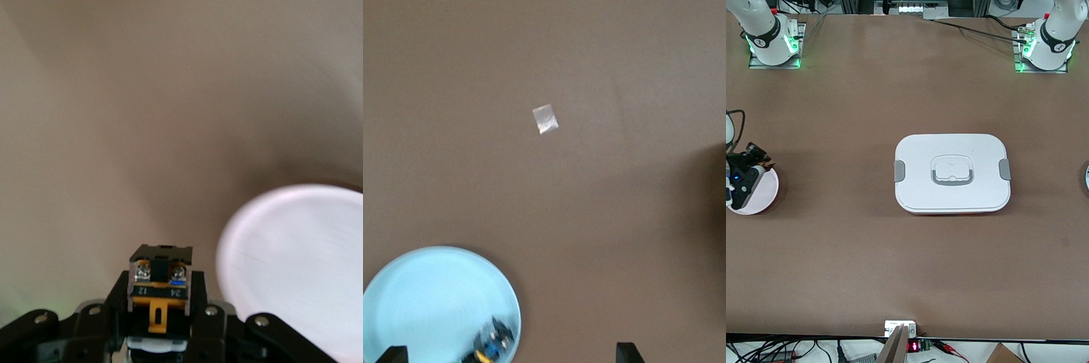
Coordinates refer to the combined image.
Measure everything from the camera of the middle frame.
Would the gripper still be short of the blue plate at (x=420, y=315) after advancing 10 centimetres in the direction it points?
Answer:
yes
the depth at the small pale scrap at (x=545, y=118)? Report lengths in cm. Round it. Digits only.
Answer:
42
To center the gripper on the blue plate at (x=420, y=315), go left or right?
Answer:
left
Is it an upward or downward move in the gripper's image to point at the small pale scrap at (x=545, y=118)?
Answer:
up
